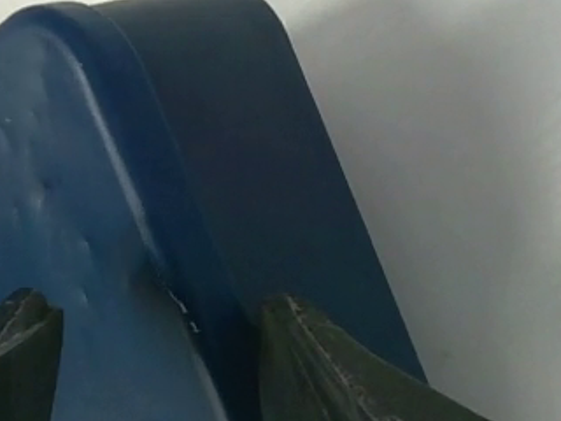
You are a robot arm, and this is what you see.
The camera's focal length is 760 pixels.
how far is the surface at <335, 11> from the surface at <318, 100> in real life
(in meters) 0.027 m
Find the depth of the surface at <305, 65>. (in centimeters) 24.4 cm
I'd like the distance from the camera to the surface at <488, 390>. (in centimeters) 20.9 cm
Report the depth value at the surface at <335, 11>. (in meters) 0.235 m
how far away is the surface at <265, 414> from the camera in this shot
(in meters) 0.144 m
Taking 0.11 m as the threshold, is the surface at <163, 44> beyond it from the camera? yes
